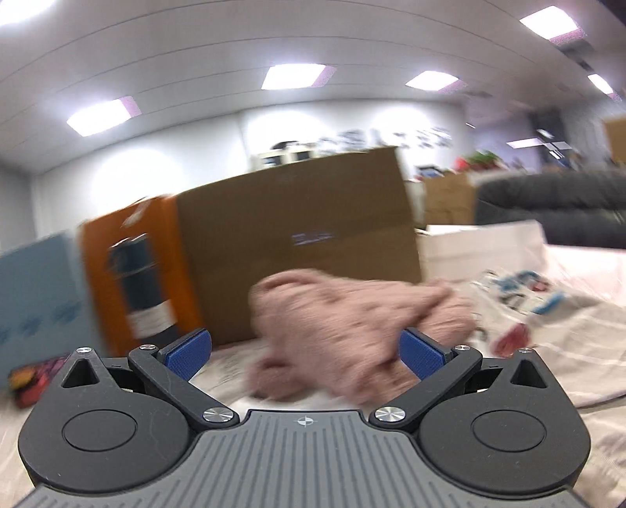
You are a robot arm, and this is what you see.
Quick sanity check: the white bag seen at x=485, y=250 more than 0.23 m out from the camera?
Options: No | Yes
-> Yes
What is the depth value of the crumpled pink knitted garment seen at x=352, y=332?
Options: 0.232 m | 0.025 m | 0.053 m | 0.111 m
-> 0.232 m
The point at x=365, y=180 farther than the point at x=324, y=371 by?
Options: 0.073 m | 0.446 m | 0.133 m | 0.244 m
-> 0.244 m
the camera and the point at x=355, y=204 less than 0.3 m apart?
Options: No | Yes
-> No
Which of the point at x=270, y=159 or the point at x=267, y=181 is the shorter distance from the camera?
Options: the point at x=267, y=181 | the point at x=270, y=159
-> the point at x=267, y=181
